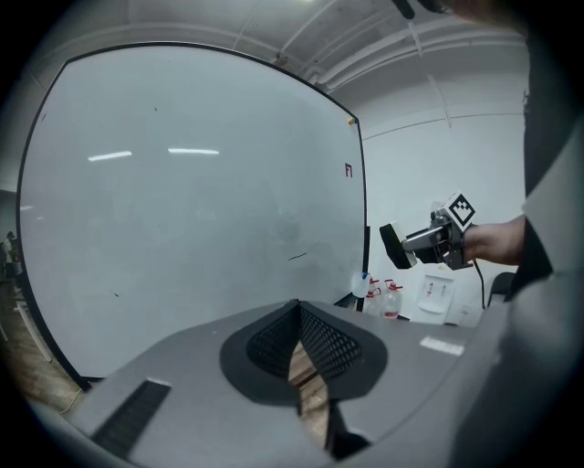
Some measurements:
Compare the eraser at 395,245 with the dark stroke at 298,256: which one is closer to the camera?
eraser
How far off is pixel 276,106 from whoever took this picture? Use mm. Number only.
317
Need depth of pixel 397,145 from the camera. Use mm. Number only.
1125
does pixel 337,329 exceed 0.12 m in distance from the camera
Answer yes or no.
No
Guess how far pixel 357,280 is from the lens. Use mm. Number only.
603
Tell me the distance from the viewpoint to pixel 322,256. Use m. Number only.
0.465
